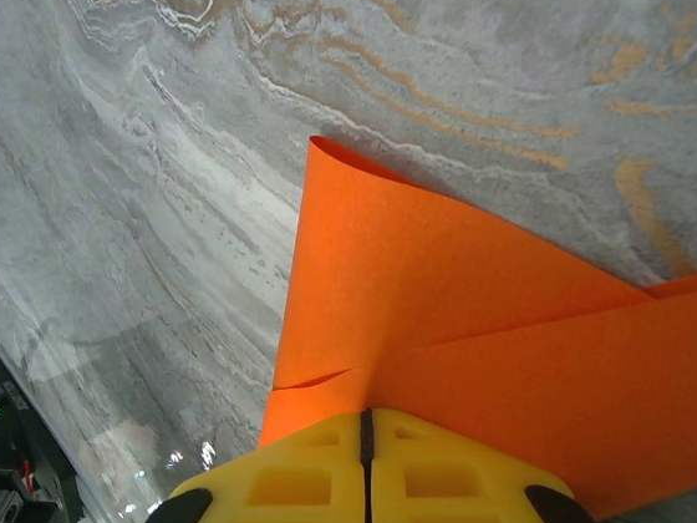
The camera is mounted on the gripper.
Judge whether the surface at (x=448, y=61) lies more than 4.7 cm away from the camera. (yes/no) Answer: yes
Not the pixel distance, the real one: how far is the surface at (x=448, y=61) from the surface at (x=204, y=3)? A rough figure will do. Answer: About 6 cm apart.
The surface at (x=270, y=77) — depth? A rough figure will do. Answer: Roughly 9 cm from the viewpoint.
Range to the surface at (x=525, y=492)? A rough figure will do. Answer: It's roughly 6 cm from the lens.
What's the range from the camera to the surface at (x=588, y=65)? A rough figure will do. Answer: Close to 5 cm.
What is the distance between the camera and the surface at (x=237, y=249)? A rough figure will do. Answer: About 11 cm from the camera.
